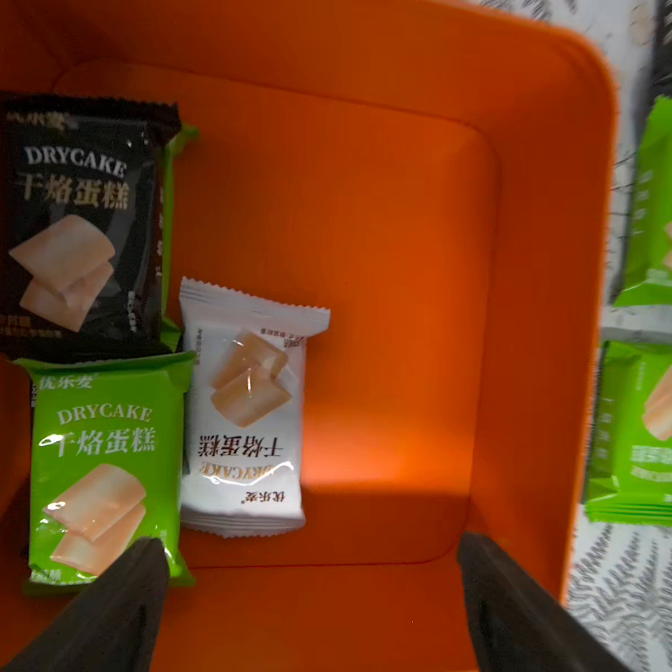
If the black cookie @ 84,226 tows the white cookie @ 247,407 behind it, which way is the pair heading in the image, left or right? Left.
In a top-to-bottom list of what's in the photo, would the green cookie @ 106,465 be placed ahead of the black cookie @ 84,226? No.
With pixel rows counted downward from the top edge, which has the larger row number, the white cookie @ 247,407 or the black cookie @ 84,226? The white cookie.
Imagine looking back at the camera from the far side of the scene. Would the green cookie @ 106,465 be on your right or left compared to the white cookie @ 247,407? Right.
